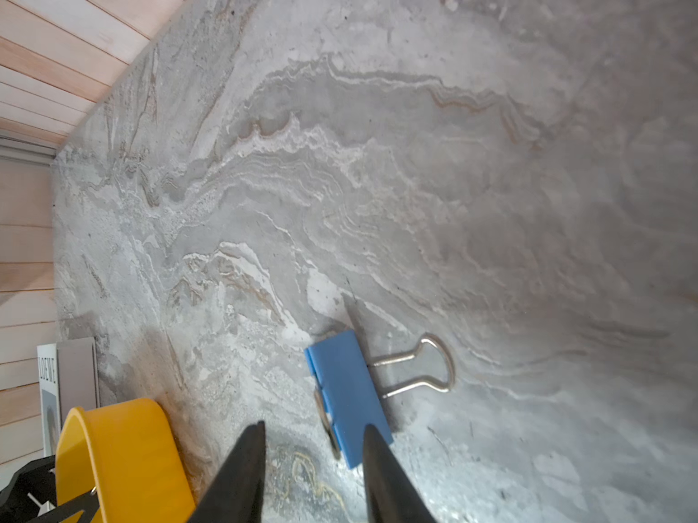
How far does the arm still need to advance before the fingertips are even with the blue binder clip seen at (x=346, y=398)?

approx. 3.3 cm

Which side would I find the blue binder clip on relative to my fingers, left or right?

right

